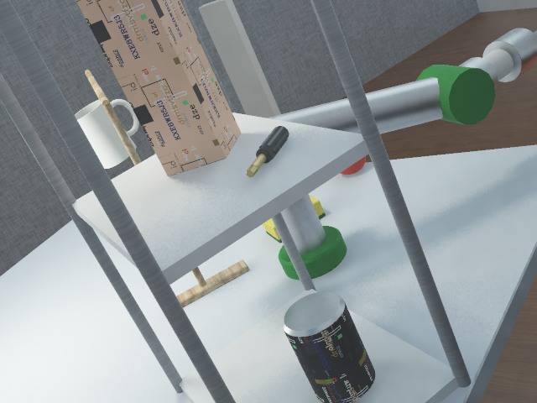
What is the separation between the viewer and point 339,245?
41.20 inches

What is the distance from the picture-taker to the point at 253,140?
2.430ft

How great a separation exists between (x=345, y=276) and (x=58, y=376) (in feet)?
1.621

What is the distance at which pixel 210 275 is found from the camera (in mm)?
1192

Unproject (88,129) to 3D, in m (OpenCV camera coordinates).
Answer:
(-0.307, -0.122, 1.156)

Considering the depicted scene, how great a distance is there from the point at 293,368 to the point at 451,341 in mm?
226

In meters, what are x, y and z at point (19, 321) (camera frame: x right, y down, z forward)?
(-0.496, 0.239, 1.353)

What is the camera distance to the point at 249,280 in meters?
1.122

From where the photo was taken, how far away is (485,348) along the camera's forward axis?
76.6 centimetres

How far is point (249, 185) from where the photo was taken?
0.631 meters

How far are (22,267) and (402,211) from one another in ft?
4.014

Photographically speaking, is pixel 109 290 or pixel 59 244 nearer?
pixel 109 290

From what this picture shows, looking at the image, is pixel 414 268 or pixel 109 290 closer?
pixel 414 268

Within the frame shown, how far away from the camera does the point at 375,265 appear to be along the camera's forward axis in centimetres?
100.6

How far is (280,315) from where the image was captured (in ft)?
3.171

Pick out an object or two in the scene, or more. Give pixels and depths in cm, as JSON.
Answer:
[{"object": "can", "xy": [329, 348], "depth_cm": 72.0}, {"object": "screwdriver", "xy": [268, 149], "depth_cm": 65.6}]

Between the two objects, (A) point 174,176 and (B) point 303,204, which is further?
(B) point 303,204

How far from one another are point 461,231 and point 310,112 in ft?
0.922
